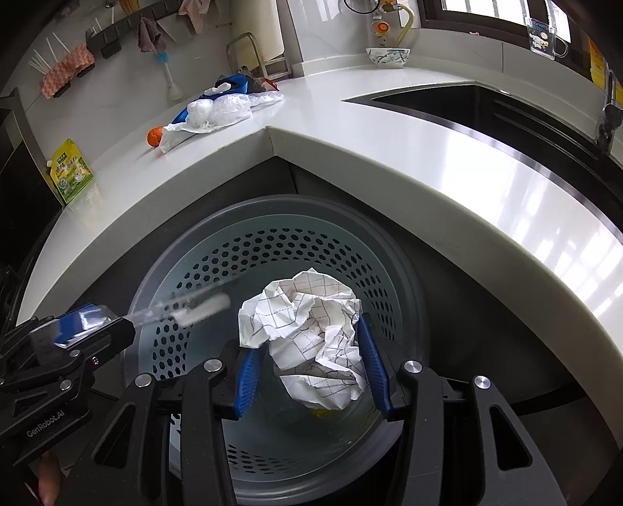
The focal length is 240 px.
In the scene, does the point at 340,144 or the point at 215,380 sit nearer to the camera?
the point at 215,380

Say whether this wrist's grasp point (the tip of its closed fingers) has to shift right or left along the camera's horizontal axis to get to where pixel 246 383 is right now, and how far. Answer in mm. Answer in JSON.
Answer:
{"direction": "left", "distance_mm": 24}

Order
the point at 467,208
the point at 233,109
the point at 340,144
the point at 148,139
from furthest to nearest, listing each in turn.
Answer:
the point at 148,139 > the point at 233,109 > the point at 340,144 > the point at 467,208

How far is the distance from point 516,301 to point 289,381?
11.5 cm

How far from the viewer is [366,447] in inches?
3.81

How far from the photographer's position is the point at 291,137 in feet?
0.609

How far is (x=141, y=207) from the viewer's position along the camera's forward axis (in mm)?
180

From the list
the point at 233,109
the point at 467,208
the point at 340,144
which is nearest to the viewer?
the point at 467,208

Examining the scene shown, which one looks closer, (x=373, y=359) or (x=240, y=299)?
(x=373, y=359)

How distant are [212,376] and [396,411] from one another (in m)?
0.060

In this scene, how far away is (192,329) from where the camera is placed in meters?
0.262

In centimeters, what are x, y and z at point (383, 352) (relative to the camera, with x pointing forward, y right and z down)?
(8.4, 2.7, 3.3)

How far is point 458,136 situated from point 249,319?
0.609ft

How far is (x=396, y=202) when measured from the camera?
133mm

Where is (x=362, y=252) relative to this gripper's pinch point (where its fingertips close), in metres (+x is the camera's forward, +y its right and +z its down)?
(0.076, 0.042, -0.048)

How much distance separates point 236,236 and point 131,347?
0.164 meters

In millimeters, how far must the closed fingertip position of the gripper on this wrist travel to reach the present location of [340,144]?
122

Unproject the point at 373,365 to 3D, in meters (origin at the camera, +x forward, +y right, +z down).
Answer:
(0.081, 0.022, 0.037)

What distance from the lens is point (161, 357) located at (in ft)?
0.663

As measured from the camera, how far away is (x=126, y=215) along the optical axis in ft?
0.568

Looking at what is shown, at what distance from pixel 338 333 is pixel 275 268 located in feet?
0.696

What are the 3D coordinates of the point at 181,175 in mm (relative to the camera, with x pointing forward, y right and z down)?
(189, -123, -84)

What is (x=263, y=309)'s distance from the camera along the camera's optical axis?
99mm

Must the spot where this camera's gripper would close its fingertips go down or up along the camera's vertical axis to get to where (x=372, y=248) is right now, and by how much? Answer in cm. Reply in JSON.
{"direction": "up", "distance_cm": 5.0}

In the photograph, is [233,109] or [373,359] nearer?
[373,359]

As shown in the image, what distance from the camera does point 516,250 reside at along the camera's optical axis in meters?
0.075

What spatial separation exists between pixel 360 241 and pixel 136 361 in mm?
234
